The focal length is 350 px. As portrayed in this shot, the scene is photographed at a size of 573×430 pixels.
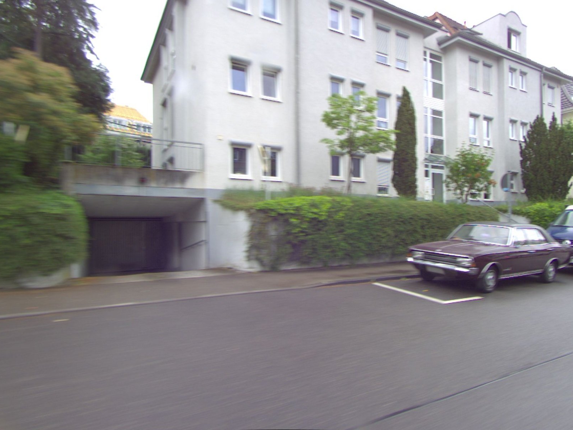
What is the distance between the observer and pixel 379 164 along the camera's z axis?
15560 millimetres

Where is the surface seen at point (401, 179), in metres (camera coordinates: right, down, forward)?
(4.28, -1.26, 13.15)

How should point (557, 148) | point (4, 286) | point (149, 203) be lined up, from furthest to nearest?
point (557, 148)
point (149, 203)
point (4, 286)

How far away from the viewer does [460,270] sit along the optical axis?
737cm

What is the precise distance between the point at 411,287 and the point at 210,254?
6231 millimetres

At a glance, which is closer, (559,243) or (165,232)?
(559,243)

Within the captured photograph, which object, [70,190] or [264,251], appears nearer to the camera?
[264,251]

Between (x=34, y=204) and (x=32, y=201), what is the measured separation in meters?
0.07

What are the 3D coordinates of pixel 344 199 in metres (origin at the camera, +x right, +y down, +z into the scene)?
(1.65, -0.44, 10.05)

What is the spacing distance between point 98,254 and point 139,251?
71.9 inches

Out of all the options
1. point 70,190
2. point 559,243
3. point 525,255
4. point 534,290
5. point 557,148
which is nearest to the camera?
point 534,290

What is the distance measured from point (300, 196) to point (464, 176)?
7.43 metres

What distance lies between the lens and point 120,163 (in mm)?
10536

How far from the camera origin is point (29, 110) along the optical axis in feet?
23.2

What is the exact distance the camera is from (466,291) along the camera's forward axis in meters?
7.18

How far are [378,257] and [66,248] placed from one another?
27.0 ft

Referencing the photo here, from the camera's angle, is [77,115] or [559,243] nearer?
[77,115]

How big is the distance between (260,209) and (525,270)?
6388 millimetres

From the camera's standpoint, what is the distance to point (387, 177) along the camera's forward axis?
15.7 metres

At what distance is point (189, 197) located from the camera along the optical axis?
11.7 metres

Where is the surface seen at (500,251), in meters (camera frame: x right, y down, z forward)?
(4.57, 0.74, 7.52)

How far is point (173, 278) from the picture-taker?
761 cm

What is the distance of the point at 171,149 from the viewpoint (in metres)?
14.4
